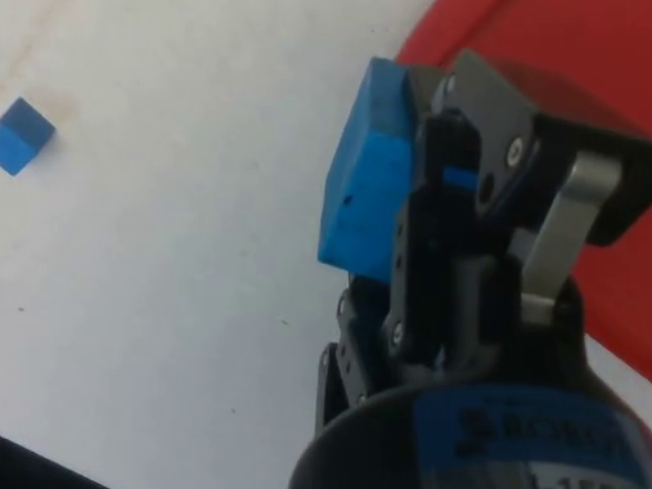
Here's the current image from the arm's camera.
The camera sees pixel column 211, row 99 at a depth of 47 cm.
The small blue block at column 14, row 135 lies at roughly 46 cm from the camera.
In this photo, of pixel column 104, row 243 and pixel column 188, row 70, the more distant one is pixel column 104, row 243.
The camera is separated from pixel column 170, row 362 by 61 cm.
Measured from the camera, the farther of pixel column 45, row 310 and the red tray at column 619, row 61 is pixel column 45, row 310.
Seen from the camera, pixel column 71, row 53 lies at a depth of 46 cm.
Seen from the camera, pixel column 44, row 350 lies at a depth of 62 cm.
